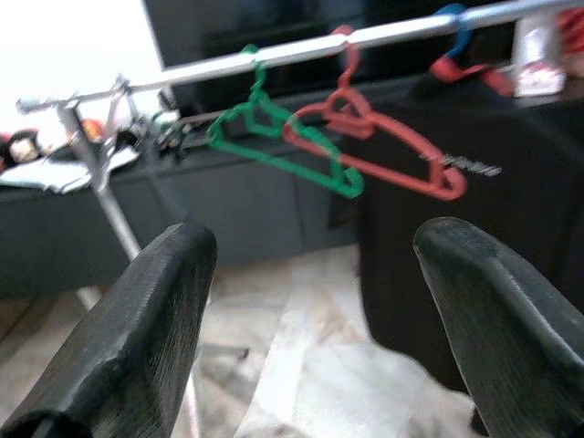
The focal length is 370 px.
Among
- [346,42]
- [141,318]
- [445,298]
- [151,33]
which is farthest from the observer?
[151,33]

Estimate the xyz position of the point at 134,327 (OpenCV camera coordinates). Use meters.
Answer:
(-0.026, 0.018, 0.060)

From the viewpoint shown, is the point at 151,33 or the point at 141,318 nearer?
the point at 141,318

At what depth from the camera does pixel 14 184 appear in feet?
3.12

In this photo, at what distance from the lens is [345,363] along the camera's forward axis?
40.78 inches

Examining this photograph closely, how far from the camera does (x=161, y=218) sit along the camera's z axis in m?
0.99

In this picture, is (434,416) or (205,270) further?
(434,416)

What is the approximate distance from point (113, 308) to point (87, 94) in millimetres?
535

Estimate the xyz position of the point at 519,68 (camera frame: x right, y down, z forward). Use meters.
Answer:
(0.609, -0.409, 1.000)

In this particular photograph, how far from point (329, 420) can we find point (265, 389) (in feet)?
0.63

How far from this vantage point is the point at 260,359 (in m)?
1.09

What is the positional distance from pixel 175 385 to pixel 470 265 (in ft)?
0.21

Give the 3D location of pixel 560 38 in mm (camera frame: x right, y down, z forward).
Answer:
(711, -485, 989)

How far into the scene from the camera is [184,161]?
974 millimetres

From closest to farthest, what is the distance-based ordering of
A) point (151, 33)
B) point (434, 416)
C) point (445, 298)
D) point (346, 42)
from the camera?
point (445, 298) < point (346, 42) < point (434, 416) < point (151, 33)

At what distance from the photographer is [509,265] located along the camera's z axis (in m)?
0.07

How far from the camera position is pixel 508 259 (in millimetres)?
73

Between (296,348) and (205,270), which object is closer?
(205,270)

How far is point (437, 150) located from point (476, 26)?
0.15 metres

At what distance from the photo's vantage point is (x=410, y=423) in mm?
878

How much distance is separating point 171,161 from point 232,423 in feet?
2.30

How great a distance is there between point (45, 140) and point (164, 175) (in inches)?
21.14

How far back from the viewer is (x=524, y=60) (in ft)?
3.28
